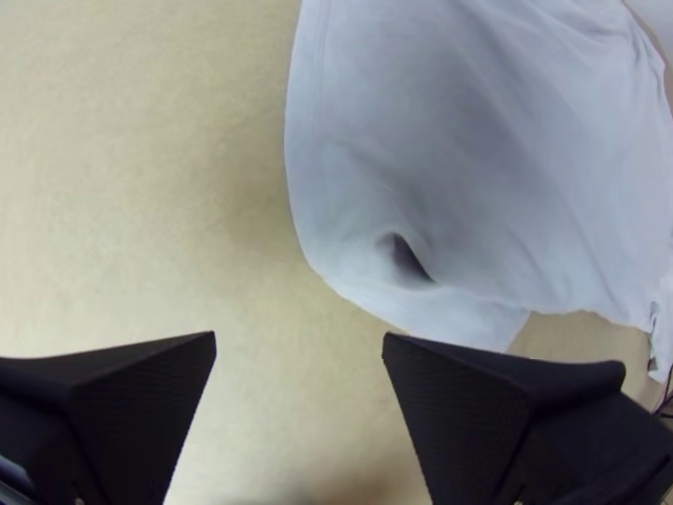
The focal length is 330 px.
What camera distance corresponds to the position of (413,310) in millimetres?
174

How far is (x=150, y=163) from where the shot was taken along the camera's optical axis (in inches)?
5.81

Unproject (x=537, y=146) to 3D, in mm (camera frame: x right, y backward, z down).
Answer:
(150, -194, -77)

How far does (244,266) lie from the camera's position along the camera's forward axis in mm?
158

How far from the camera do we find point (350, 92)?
0.550ft

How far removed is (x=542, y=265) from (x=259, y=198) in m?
0.192

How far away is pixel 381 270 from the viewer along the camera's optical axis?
6.53 inches

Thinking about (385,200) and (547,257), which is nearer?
(385,200)

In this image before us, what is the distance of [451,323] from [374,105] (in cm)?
13.3

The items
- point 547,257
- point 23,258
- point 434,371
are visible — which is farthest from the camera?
point 547,257

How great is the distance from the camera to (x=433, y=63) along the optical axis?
17.8cm

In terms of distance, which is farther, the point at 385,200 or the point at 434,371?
the point at 385,200

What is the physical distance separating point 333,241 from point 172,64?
14.1 cm

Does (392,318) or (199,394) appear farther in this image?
(392,318)

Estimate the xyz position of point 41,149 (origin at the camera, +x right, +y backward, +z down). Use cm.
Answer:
(-18.3, -13.1, -6.8)

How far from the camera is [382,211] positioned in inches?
6.63

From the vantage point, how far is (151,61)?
14.5 cm

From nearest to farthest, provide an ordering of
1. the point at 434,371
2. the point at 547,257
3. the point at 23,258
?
the point at 434,371
the point at 23,258
the point at 547,257

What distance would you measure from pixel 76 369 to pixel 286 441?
0.495ft

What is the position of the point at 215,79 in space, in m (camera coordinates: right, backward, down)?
(-0.065, -0.153, -0.098)

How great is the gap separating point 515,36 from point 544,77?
42mm

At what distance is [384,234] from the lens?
0.546 ft

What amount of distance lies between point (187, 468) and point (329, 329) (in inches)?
5.09
